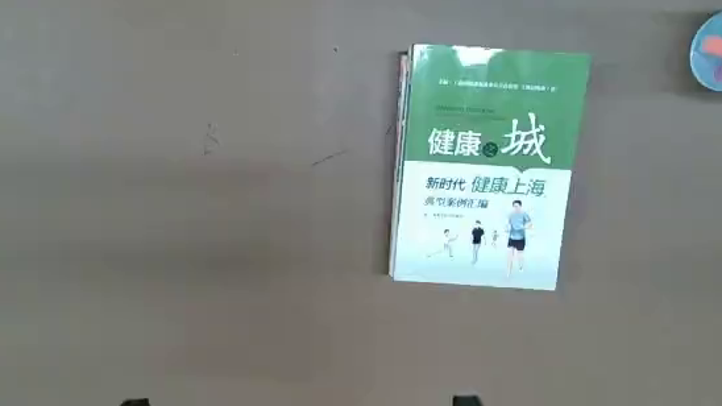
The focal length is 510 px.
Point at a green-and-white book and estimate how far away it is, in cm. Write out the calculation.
Position in the image: (489, 168)
Edge pixels: (481, 285), (496, 50)
Apparent span = sqrt((496 - 481)**2 + (285 - 50)**2) = 235 px
True span ~ 23.8 cm
Depth = focal length * true span / apparent span = 510 * 23.8 / 235 = 51.7 cm
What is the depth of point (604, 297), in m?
0.587
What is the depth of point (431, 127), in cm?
50.6
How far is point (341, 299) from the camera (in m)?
0.585
